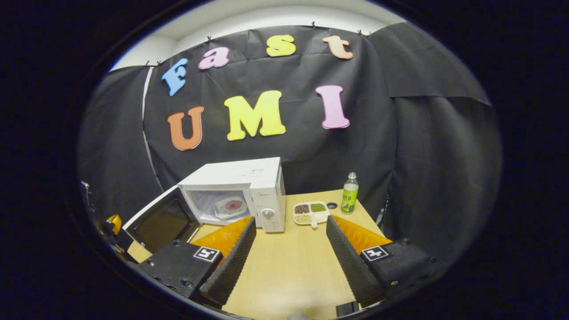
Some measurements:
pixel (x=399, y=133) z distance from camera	70 centimetres
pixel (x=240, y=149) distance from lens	80 centimetres
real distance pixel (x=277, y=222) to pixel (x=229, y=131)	61 centimetres
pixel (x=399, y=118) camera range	66 centimetres
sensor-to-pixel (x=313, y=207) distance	64 centimetres
